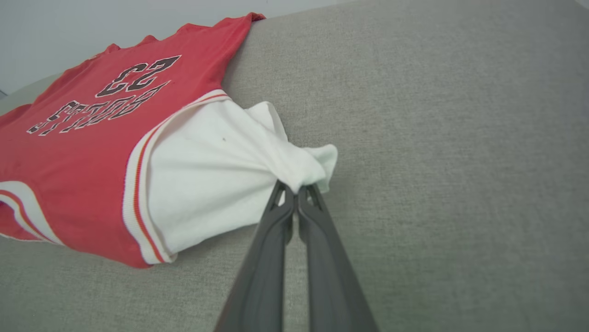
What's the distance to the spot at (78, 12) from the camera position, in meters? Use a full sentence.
From the viewpoint of this photo, the spot at (78, 12) is 0.49 m away.

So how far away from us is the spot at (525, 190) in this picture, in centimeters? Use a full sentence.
The distance between the lens and the spot at (525, 190) is 13 cm.

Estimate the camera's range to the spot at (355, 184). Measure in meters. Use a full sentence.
From where the picture was taken, the spot at (355, 184) is about 0.15 m away.

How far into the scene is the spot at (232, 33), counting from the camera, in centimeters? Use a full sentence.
Along the camera's viewing axis, the spot at (232, 33) is 29 cm out.

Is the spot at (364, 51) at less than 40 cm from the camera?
yes

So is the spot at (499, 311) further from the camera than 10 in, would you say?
no

